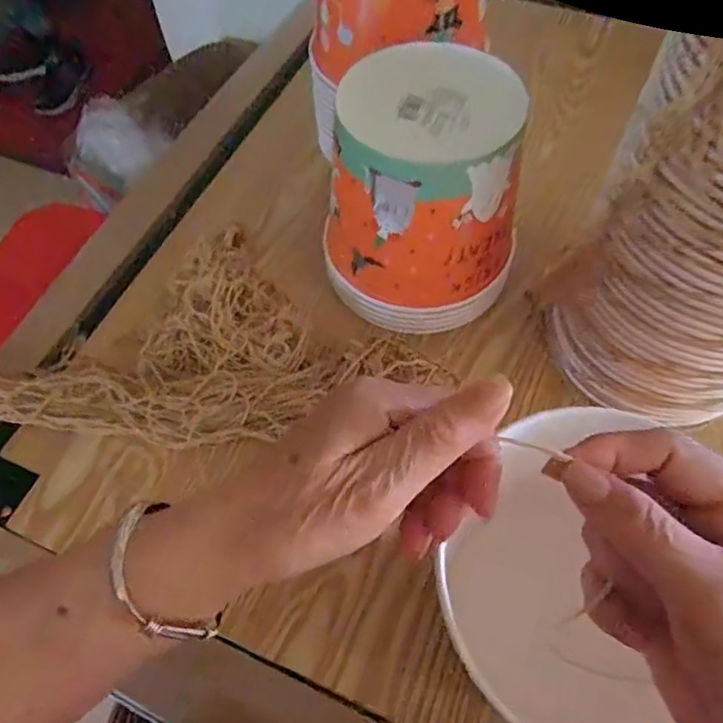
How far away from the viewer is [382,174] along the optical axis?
374mm

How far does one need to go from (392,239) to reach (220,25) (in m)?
0.554

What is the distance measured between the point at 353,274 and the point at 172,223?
8.24 inches

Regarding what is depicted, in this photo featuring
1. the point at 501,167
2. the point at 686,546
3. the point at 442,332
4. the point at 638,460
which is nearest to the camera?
the point at 686,546

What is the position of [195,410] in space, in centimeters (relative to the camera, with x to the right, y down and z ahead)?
(-12.7, 3.7, 44.1)

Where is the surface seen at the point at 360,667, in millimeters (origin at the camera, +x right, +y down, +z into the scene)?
(-1, 195, 368)

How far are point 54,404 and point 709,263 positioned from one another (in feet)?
1.483

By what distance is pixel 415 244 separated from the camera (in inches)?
16.24

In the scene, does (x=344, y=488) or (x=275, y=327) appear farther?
(x=275, y=327)

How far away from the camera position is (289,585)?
39.1cm

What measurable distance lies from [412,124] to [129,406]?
0.294 meters

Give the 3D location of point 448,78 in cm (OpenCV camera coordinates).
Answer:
(6.0, -19.7, 40.2)

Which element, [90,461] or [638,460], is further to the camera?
[90,461]

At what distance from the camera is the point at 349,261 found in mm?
457

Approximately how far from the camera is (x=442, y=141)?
0.374 metres

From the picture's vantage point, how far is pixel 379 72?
403 millimetres

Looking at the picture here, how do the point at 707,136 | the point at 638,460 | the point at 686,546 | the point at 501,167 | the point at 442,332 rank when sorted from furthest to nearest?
1. the point at 442,332
2. the point at 501,167
3. the point at 707,136
4. the point at 638,460
5. the point at 686,546

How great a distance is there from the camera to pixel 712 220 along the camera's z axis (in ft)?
0.948

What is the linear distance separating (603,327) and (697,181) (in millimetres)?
135

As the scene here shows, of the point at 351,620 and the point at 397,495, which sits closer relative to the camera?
the point at 397,495

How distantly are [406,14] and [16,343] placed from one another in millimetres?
430

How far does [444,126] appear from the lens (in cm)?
38.6

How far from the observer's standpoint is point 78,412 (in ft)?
1.467
